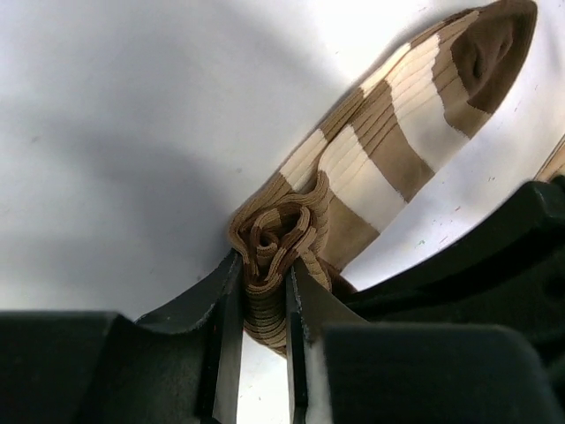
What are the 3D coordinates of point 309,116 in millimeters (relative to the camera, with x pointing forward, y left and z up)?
(140, -11, 40)

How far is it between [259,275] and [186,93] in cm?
7.1

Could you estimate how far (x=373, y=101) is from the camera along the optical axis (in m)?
0.15

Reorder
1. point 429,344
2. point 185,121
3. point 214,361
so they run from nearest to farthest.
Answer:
1. point 429,344
2. point 214,361
3. point 185,121

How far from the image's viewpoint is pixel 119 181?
111 millimetres

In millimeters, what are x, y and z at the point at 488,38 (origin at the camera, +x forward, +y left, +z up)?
(158, -96, 81)

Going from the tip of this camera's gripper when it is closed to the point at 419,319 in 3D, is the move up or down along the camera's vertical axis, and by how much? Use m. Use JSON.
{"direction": "down", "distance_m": 0.022}

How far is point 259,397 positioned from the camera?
230 mm

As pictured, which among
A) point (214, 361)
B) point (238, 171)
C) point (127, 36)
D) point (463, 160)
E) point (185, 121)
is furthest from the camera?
point (463, 160)

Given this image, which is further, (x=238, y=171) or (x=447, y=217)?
(x=447, y=217)

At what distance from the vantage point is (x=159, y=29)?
0.317ft

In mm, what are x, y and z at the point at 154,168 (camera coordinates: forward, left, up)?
(115, 43, 15)

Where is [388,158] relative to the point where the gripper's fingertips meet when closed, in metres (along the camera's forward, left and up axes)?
(0.019, -0.058, 0.045)

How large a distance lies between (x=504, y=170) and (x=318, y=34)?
0.22 m

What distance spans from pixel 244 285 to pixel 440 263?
0.09 metres

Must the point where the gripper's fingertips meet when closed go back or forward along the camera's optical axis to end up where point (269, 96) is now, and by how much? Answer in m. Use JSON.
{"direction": "back", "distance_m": 0.023}

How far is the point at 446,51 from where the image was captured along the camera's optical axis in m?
0.15

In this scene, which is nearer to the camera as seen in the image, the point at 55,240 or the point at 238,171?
the point at 55,240

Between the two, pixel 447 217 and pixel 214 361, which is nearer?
pixel 214 361

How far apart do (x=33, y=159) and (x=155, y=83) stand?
40 millimetres

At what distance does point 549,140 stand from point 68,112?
346 millimetres

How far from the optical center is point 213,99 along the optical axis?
0.12m

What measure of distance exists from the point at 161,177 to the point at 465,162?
198 mm

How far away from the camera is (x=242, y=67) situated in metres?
0.12

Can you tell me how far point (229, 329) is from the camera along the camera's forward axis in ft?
0.28

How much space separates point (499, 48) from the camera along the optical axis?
0.529 ft

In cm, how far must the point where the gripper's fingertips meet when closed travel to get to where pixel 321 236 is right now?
2.7
